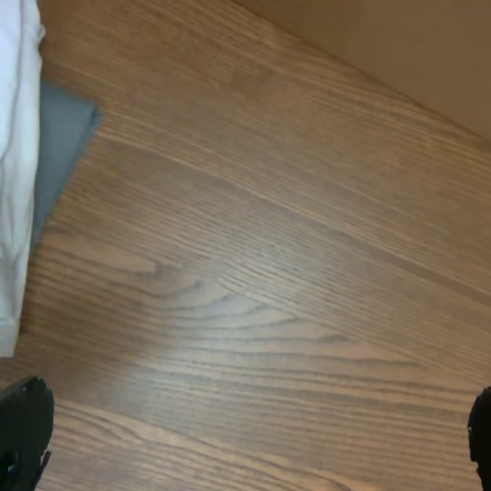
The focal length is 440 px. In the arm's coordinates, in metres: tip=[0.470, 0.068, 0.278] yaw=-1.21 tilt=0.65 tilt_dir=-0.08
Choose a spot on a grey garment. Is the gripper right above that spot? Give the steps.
Grey garment: pixel (62, 130)
Going straight down, the gripper lands at: (153, 328)
Offset right in the picture ≈ -0.076 m
Offset up in the picture ≈ 0.148 m
Picture right, in the arm's axes = (cos(yaw), sin(yaw)) = (cos(-1.21), sin(-1.21)) = (0.353, -0.936)
Picture up, in the arm's axes = (-sin(yaw), cos(yaw)) = (0.936, 0.353)
Move = offset right · picture right + offset up · picture up = -0.076 · (0.353, -0.936) + 0.148 · (0.936, 0.353) = (0.112, 0.123) m
New position = tip + move = (0.470, 0.068) + (0.112, 0.123) = (0.582, 0.191) m
Length of the move = √(0.112² + 0.123²) = 0.166 m
Lined up (within 0.02 m)? 0.166 ≥ 0.02, so no
